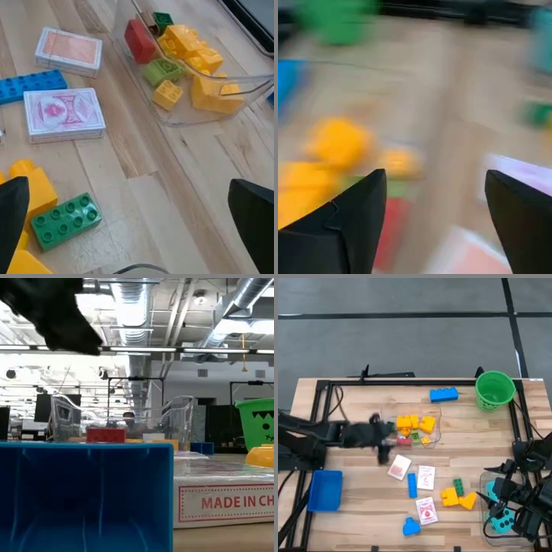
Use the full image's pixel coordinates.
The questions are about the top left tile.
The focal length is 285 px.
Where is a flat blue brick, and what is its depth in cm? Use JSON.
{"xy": [30, 86], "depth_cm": 36.8}
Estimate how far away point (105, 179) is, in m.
0.331
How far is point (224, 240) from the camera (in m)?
0.322
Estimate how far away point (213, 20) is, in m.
0.588
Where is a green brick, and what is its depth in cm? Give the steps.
Pixel: (67, 218)
Endpoints: (36, 236), (96, 206)
Size in the image = √((96 - 36)² + (236 - 206)²) = 67 px
Real size ≈ 6.5 cm
Distance = focal length · real size / size in the image = 285 · 6.5 / 67 = 27.6 cm
